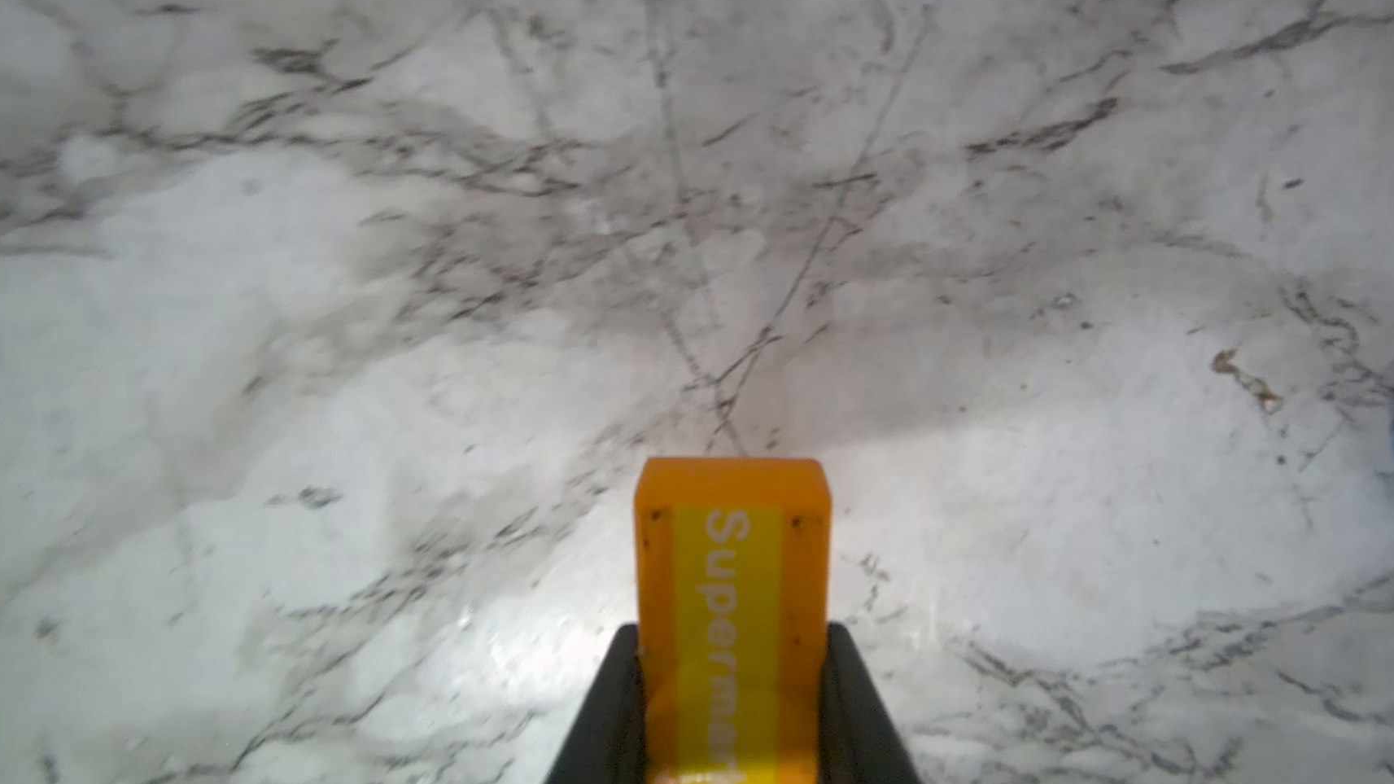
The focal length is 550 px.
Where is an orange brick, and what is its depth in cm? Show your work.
Position in the image: (732, 554)
Endpoints: (639, 650), (824, 650)
Span in pixels = 824 − 639 = 185 px
Actual span ≈ 2.6 cm
Distance from the camera = focal length × actual span ÷ span in pixels = 550 × 2.6 ÷ 185 = 7.7 cm
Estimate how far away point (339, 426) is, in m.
0.13
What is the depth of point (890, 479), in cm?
12.6
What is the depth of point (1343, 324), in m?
0.12
